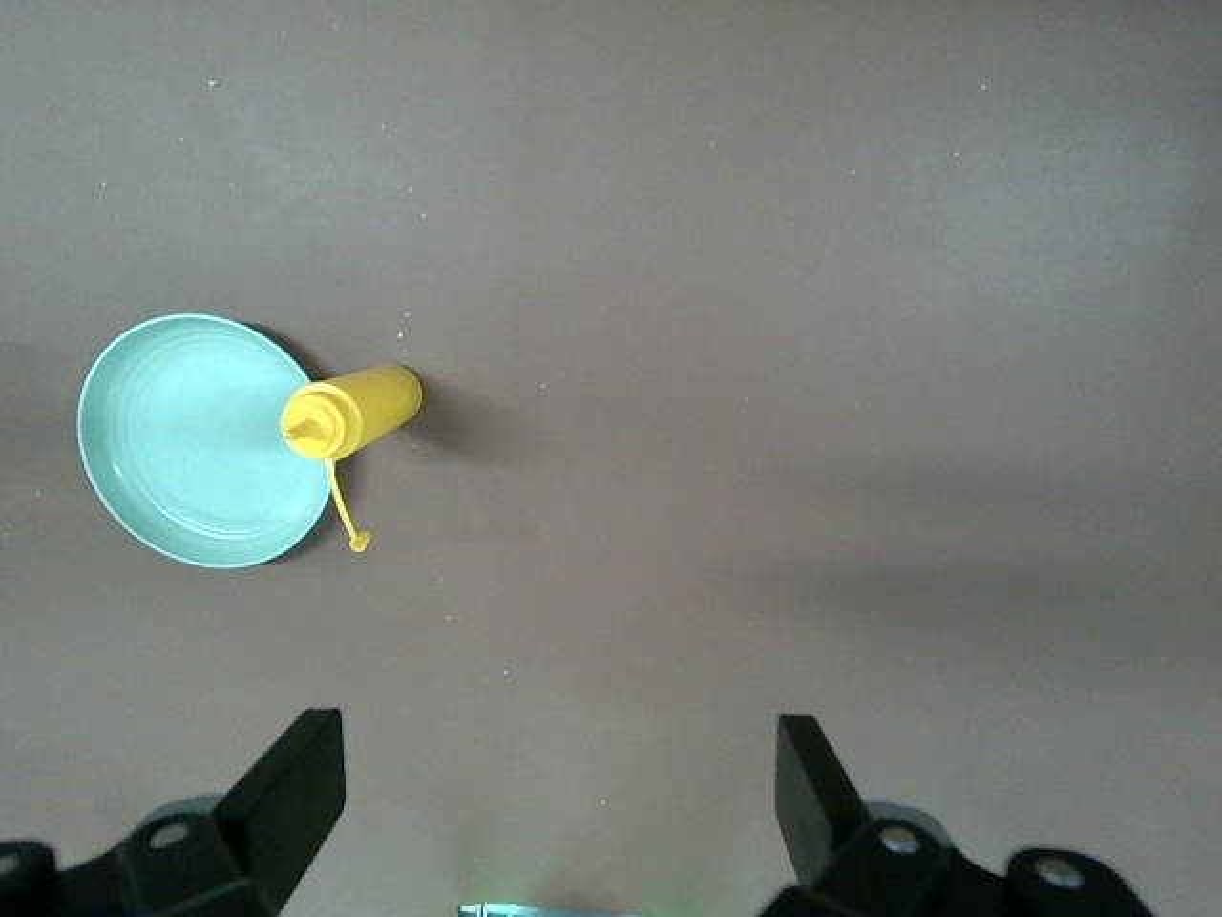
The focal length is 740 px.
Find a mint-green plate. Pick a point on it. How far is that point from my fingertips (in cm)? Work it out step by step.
Where the fingertips would meet: pixel (567, 730), depth: about 16.4 cm
Mint-green plate: pixel (188, 459), depth: about 58.4 cm
Ahead = object depth - fingertip depth = 58.4 - 16.4 = 42.0 cm
Right of the fingertips: about -33.0 cm
Down from the fingertips: about -6.1 cm
Total distance = sqrt(ahead^2 + right^2 + down^2) = sqrt(42.0^2 + (-33.0)^2 + (-6.1)^2) = 53.8 cm
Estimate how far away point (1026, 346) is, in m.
0.549
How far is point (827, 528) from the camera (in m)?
0.586
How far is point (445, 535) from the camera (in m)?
0.599
